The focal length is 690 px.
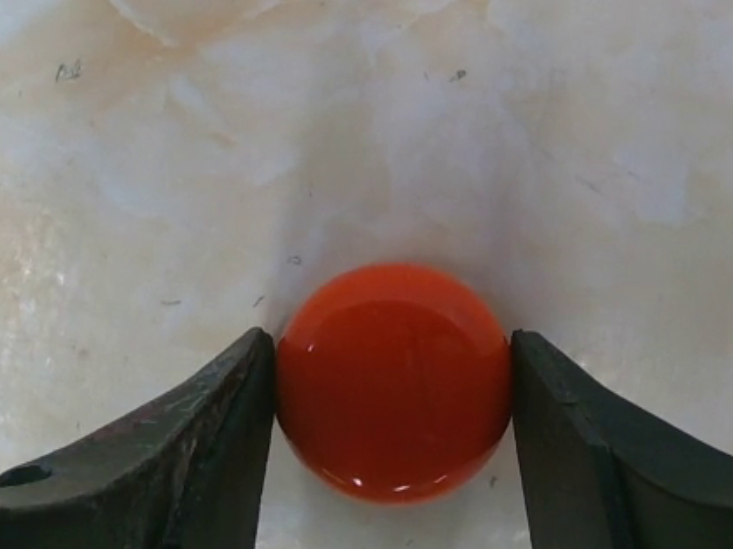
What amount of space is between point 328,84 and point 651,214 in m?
0.077

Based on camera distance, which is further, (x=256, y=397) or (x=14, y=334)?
(x=14, y=334)

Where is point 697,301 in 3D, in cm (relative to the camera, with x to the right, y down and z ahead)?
(7.4, 0.6, 14.8)

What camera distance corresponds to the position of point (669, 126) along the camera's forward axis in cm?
14.6

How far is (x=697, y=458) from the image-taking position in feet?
0.255

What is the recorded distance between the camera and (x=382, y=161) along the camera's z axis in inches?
5.94

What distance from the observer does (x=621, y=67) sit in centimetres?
14.6

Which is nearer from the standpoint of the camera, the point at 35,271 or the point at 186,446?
the point at 186,446

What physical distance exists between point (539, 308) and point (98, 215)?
10.0cm

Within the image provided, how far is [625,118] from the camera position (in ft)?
0.481

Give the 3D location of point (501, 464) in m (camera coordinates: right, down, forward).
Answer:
(0.030, 0.042, 0.153)

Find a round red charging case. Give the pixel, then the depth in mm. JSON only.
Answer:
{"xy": [396, 382], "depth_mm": 131}

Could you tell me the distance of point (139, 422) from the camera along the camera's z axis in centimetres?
9.7

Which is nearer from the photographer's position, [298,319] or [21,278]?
[298,319]

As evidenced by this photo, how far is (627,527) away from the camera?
0.071m

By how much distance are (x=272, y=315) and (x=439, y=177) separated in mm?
48

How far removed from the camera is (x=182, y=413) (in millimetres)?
100

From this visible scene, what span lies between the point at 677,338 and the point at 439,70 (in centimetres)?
8.0
